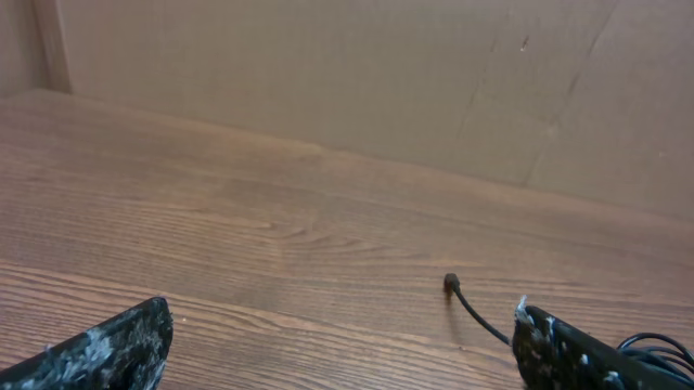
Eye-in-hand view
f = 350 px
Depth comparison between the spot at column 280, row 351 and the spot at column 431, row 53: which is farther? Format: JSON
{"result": "spot at column 431, row 53"}
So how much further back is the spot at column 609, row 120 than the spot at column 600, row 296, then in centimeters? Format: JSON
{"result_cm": 17.5}
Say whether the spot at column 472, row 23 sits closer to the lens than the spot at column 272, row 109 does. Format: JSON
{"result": true}
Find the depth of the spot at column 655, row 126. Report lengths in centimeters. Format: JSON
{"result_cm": 57.1}
